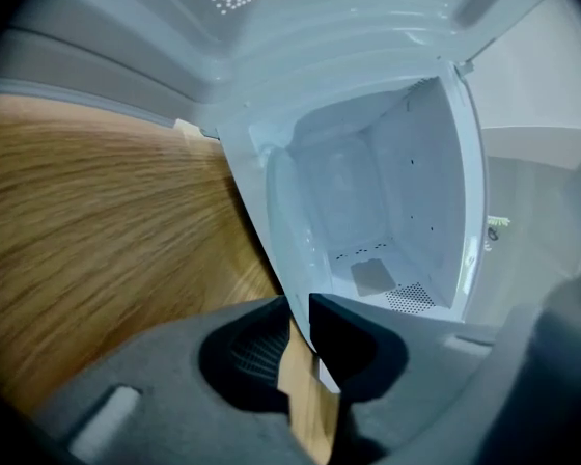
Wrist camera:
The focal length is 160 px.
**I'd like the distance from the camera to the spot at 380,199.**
0.323 m

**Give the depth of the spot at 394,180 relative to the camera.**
0.253 m

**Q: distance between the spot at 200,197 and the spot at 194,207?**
0.011 m

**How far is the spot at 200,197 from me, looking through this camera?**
0.113 m

